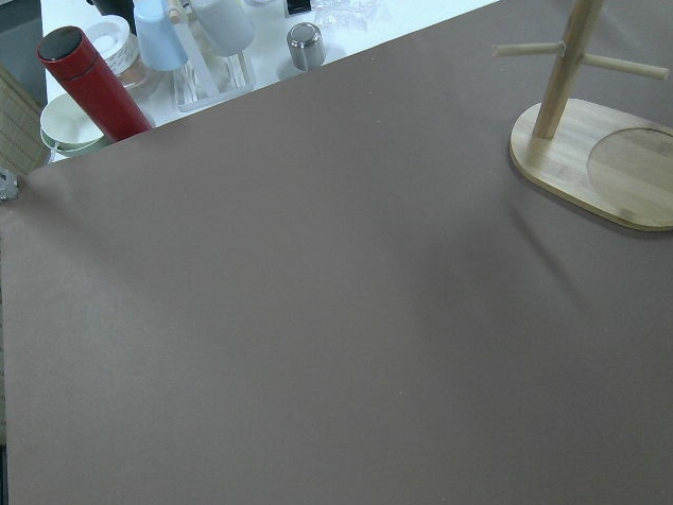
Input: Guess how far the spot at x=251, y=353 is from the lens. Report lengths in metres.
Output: 0.519 metres
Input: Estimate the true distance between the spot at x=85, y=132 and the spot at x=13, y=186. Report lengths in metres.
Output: 0.162 metres
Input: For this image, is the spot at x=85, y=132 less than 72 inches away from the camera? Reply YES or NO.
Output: YES
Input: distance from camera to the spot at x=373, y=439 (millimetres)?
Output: 463 millimetres
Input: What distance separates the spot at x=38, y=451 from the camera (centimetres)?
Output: 50.7 centimetres
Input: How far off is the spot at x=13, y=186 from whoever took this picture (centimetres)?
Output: 67.1 centimetres
